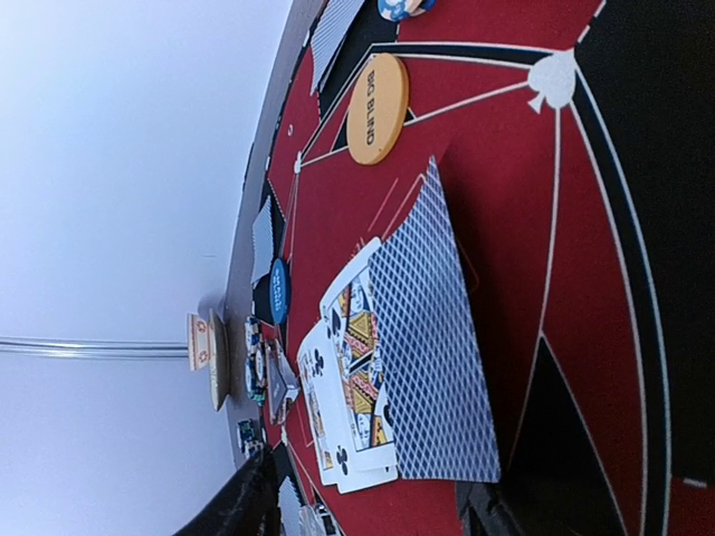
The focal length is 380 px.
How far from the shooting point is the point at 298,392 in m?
0.241

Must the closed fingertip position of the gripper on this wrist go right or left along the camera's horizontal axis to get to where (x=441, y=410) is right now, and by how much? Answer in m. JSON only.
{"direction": "right", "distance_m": 0.020}

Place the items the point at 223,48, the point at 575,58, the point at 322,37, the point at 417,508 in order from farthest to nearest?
the point at 223,48, the point at 322,37, the point at 417,508, the point at 575,58

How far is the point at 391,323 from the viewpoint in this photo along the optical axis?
12.4 centimetres

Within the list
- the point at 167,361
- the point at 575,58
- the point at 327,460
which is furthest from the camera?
the point at 167,361

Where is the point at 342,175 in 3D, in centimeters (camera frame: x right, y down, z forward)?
(-1.0, -4.4, 18.3)

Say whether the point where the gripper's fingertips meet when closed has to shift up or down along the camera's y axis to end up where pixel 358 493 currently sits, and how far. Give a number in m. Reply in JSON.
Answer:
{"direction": "down", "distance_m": 0.053}

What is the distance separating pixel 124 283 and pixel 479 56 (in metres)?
0.699

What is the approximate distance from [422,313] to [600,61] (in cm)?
8.1

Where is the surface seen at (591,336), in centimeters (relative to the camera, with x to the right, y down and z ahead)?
(4.7, 1.5, 6.7)

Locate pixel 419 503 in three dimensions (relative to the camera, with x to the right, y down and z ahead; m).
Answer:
(0.020, 0.084, 0.115)

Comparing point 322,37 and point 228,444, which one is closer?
point 322,37

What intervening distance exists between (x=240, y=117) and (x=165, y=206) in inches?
7.26

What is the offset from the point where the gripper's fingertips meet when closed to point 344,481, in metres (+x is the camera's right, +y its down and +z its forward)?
(-0.011, 0.051, 0.072)

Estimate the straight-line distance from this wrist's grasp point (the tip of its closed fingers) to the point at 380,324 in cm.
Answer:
5.2

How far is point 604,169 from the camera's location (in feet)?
0.211

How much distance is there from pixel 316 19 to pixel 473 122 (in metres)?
0.209

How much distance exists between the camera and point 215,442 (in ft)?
2.288

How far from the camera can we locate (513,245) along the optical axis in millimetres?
88

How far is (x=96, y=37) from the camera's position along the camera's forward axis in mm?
302

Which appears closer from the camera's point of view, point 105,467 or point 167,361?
point 105,467

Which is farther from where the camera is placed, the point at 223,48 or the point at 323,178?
the point at 223,48

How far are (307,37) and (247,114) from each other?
21.9 cm

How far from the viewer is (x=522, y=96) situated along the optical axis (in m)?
0.083

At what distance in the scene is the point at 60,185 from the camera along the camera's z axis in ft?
1.372

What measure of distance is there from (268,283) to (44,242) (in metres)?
0.471

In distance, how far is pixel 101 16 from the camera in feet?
0.940
